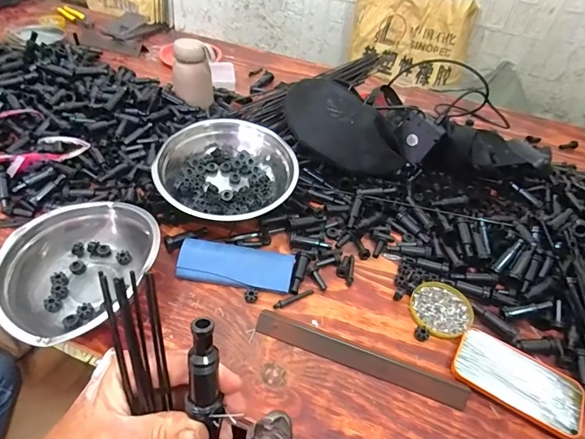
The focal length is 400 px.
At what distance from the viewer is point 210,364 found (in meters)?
0.234

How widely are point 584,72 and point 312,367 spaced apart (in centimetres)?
180.1

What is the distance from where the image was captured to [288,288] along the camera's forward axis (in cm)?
55.4

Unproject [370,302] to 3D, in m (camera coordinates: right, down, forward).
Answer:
(0.112, 0.119, 0.568)

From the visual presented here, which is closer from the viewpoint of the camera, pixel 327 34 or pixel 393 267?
pixel 393 267

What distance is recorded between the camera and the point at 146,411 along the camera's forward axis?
0.259 m

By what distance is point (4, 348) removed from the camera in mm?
768

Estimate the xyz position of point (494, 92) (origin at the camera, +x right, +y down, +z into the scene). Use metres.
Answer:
(0.787, -0.495, 1.538)

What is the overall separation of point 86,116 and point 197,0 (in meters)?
1.524

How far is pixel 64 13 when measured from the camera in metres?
1.208

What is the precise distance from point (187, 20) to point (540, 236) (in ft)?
6.607

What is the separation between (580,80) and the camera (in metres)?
1.635

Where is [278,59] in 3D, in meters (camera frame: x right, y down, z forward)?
(-0.039, -0.451, 1.111)

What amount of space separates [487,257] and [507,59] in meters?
1.421

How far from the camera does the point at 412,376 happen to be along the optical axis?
0.487 m

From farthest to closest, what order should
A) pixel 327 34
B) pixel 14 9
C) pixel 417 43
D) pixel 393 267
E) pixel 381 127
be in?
1. pixel 327 34
2. pixel 417 43
3. pixel 14 9
4. pixel 381 127
5. pixel 393 267

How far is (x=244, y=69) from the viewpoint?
3.434ft

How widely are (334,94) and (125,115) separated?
1.354 ft

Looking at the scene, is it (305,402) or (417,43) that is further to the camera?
(417,43)

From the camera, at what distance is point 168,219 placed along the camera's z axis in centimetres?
62.7

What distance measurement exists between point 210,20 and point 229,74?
50.40 inches

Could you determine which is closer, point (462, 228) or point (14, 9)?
point (462, 228)

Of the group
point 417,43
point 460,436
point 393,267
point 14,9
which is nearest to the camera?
point 460,436
